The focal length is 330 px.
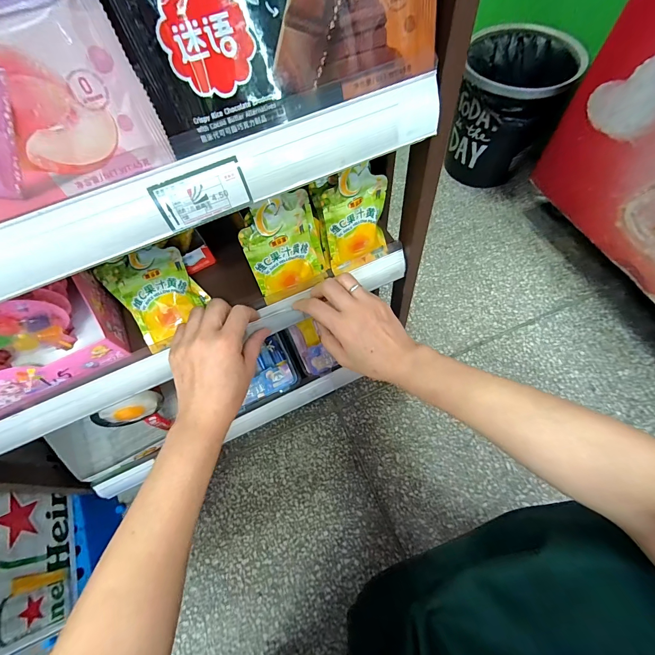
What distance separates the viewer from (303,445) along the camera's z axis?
66.9 centimetres

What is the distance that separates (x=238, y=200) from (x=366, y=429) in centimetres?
55.0

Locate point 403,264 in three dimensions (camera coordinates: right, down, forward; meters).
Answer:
(0.101, -0.084, 0.440)

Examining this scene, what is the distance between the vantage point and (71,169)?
0.656 feet

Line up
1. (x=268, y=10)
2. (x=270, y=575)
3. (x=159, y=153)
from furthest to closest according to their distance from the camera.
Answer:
(x=270, y=575) > (x=159, y=153) > (x=268, y=10)

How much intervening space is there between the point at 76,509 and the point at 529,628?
66.3 centimetres

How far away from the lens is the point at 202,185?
0.229 metres

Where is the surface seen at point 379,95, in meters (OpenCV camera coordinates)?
(0.037, -0.167, 0.237)

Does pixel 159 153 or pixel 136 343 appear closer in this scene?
pixel 159 153

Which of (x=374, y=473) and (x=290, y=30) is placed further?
(x=374, y=473)

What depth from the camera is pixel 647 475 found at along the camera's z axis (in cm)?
23.5

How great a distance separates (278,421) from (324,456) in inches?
4.71

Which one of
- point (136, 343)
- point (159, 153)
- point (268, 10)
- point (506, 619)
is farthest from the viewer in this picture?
point (136, 343)

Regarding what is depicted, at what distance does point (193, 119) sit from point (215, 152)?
0.071 feet

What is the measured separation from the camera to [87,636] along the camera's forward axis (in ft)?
0.680

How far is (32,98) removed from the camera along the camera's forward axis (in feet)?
0.572

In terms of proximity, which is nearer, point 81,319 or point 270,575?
point 81,319

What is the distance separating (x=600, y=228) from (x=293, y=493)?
2.728ft

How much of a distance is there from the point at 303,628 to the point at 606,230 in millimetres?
947

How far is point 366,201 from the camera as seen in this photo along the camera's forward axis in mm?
365

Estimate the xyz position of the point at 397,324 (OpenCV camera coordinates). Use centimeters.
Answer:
(7.9, -0.4, 36.8)

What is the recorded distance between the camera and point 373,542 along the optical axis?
593 millimetres

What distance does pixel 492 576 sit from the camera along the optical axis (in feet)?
1.153
